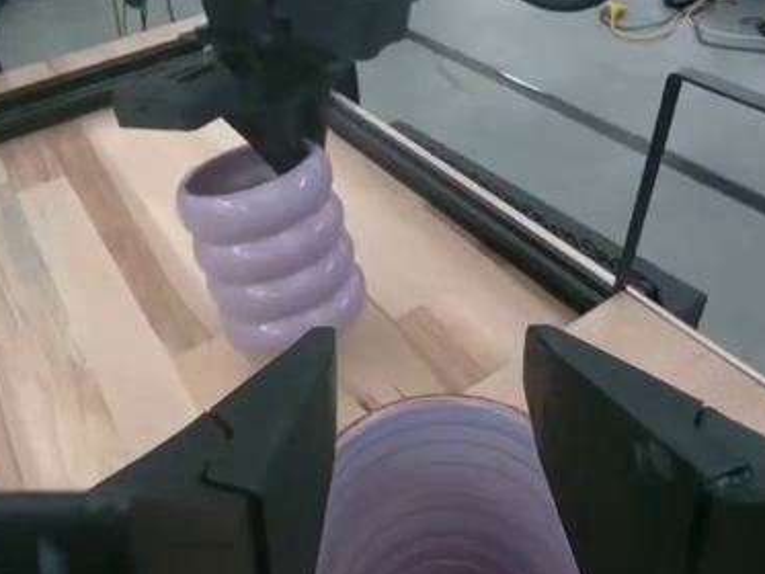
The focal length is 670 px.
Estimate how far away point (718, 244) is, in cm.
175.7
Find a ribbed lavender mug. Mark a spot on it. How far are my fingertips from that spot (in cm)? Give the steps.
Where the fingertips would meet: at (431, 349), depth ≈ 10.9 cm
Ribbed lavender mug: at (263, 218), depth ≈ 32.4 cm
Ahead = object depth − fingertip depth = 32.4 − 10.9 = 21.5 cm
Right of the fingertips ≈ -6.1 cm
Down from the fingertips ≈ -2.7 cm
Total distance = √(ahead² + right² + down²) = √(21.5² + (-6.1)² + (-2.7)²) = 22.5 cm
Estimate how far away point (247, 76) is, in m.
0.33
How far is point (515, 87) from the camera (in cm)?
252.2
